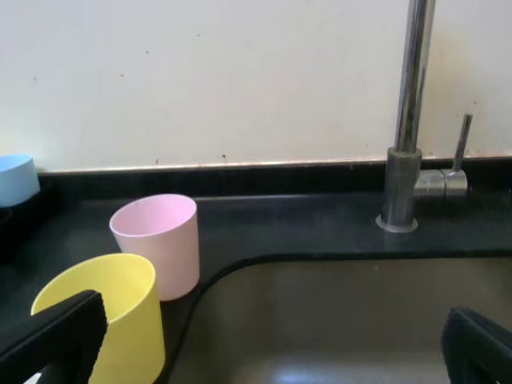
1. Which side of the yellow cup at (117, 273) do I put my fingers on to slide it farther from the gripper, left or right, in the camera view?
right
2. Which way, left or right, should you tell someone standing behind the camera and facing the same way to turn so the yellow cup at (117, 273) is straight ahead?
left
